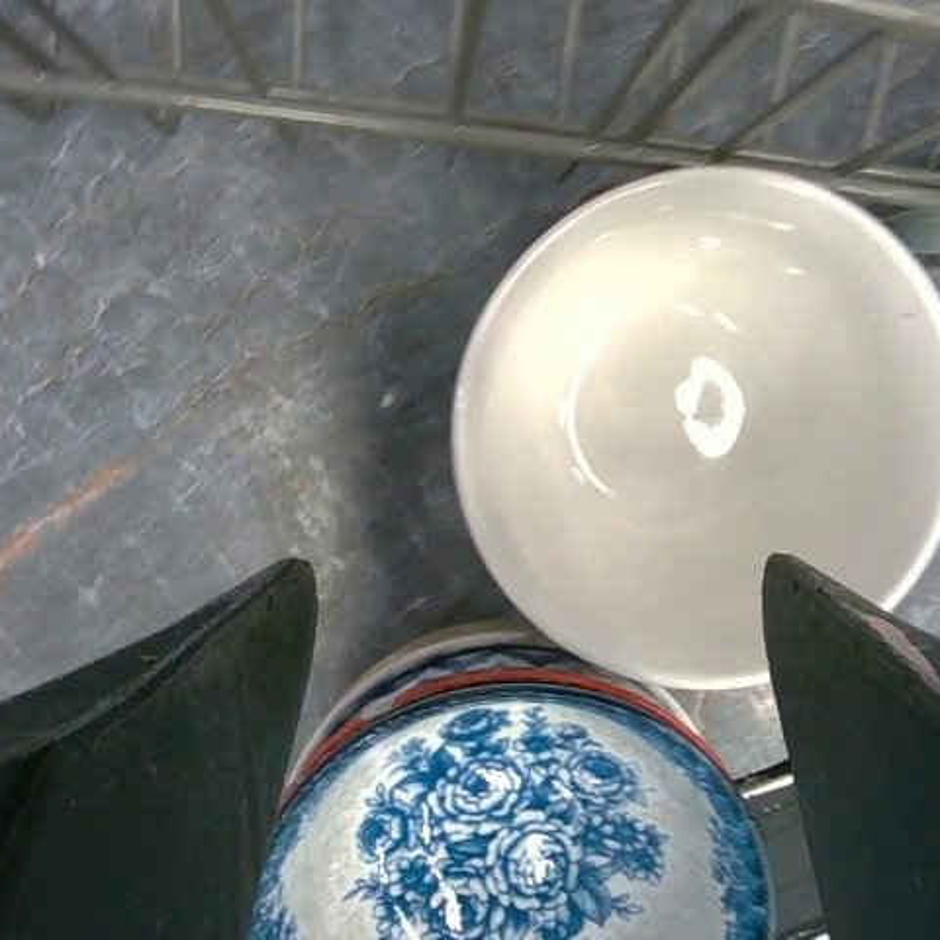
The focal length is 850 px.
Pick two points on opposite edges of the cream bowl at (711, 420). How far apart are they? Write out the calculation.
True size ≈ 11.0 cm
Opposite edges: (483, 555), (934, 291)
Apparent size = √((934 - 483)² + (555 - 291)²) = 523 px
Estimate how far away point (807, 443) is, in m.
0.217
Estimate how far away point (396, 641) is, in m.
0.270
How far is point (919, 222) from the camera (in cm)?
27.6
